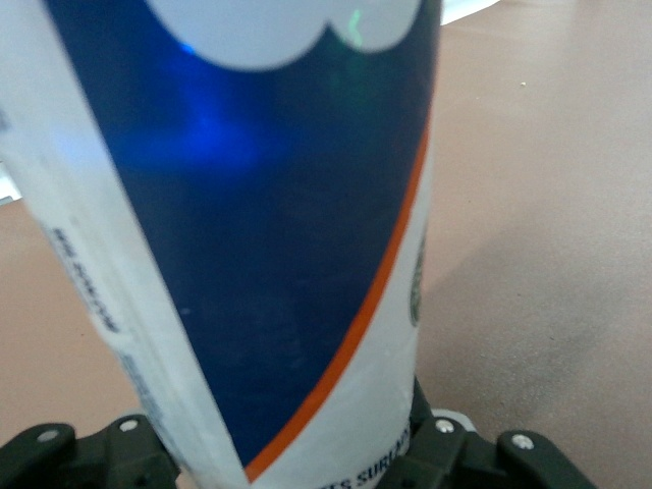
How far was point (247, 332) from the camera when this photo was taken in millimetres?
62

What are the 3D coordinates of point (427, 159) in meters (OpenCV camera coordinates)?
(0.083, -0.076, 0.335)

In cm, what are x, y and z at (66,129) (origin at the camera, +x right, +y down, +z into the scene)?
(-3.2, -1.5, 4.8)

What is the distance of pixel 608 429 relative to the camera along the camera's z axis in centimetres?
16.2

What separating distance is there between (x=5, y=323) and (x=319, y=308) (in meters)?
0.274

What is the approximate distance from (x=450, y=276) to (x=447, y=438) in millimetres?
140

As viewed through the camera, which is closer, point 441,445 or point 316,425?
point 316,425

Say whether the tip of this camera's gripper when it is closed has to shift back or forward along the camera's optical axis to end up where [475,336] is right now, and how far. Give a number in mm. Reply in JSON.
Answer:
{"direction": "forward", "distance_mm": 38}

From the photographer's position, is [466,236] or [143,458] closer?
[143,458]

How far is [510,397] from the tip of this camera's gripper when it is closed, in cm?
9.3

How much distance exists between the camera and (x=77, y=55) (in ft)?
0.146

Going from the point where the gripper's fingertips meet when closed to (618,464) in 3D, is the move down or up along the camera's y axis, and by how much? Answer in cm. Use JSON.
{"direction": "down", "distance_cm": 2.1}

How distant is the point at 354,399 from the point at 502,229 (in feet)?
0.719

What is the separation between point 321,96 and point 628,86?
490mm

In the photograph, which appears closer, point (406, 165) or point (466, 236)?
point (406, 165)

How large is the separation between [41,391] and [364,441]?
0.204 m

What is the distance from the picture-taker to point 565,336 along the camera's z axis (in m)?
0.196

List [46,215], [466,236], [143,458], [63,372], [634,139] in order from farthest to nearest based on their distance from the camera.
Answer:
1. [634,139]
2. [466,236]
3. [63,372]
4. [143,458]
5. [46,215]

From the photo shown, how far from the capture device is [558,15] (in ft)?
2.031

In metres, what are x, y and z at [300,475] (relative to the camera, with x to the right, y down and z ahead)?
(-0.006, 0.048, 0.083)

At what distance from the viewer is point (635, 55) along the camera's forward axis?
18.13 inches

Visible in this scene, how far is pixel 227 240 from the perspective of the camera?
54 mm

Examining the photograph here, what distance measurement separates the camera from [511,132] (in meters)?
0.356

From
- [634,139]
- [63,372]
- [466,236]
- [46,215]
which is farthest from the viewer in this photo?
[634,139]

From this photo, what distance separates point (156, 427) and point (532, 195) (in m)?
0.282

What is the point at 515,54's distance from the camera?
1.668 feet

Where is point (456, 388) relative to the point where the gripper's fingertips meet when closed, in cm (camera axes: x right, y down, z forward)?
(7.0, 0.3, 1.9)
